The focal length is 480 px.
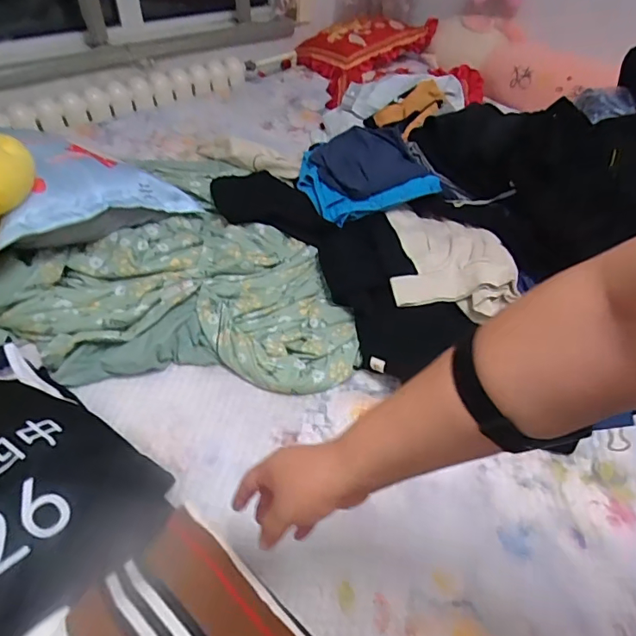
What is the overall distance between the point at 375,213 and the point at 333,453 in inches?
30.15

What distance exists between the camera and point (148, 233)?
989mm

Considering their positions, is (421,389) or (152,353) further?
(152,353)

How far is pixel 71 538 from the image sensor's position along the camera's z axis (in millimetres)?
618

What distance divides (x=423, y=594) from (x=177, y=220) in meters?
0.85

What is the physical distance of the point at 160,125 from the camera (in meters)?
1.60

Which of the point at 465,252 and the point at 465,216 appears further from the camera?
the point at 465,216

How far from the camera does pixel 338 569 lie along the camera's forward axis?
63.8 centimetres

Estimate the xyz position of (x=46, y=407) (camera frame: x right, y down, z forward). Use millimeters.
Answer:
(-406, 133, 766)

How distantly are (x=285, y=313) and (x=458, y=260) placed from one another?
371 millimetres

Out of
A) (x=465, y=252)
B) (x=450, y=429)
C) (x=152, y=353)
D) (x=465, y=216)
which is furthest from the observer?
(x=465, y=216)

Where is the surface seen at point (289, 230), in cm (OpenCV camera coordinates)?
(-6.1, -19.1, 105.3)

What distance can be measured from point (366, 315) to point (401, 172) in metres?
0.39

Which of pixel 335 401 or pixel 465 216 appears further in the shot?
pixel 465 216

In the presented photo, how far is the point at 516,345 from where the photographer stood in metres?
0.32

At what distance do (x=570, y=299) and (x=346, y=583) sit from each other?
49.5 centimetres

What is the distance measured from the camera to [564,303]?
307mm

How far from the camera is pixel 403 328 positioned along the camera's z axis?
35.82 inches

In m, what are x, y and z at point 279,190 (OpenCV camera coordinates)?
(-0.091, -0.312, 1.175)

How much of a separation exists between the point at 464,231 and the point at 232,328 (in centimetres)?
54.8

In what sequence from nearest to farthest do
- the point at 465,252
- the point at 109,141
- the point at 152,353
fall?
the point at 152,353, the point at 465,252, the point at 109,141

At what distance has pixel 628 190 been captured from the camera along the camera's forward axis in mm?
988

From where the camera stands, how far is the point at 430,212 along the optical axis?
43.67 inches
